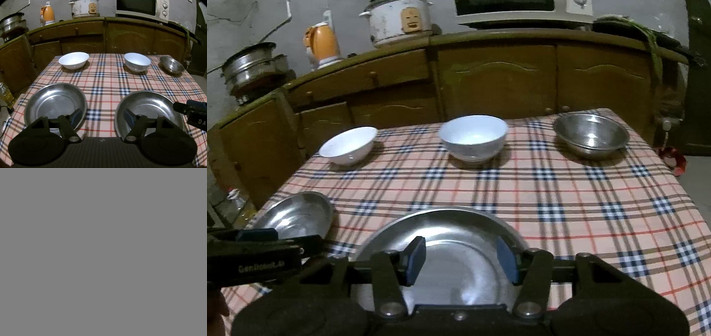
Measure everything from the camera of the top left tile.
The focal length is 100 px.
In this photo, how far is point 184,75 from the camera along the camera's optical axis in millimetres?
401

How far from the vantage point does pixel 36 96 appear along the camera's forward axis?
0.889ft

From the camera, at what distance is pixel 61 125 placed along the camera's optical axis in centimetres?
7.7

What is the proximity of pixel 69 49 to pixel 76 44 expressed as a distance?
76mm

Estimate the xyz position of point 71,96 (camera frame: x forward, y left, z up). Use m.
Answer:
(0.298, 0.102, -0.026)

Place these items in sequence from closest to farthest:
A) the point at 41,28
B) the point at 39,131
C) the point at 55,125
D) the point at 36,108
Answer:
the point at 39,131
the point at 55,125
the point at 36,108
the point at 41,28

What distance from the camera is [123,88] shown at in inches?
13.22

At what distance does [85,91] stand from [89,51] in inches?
18.98

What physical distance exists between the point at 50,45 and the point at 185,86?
96.4cm

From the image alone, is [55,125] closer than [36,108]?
Yes

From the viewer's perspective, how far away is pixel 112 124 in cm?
23.7

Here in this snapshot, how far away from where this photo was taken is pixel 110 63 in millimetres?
464

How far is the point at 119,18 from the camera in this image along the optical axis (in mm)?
518

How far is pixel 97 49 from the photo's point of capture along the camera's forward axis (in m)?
0.690

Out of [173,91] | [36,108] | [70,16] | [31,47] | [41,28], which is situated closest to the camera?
[36,108]

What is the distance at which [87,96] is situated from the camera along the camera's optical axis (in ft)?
1.011

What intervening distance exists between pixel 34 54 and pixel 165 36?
1.158 meters

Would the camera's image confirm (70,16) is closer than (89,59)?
No

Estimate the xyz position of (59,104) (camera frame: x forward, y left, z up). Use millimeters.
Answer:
(280, 137, -51)

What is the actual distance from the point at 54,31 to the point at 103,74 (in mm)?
567

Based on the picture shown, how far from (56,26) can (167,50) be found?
0.896 m

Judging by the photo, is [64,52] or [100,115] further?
[64,52]

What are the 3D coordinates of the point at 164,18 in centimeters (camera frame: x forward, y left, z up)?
(49.1, -49.0, 55.5)
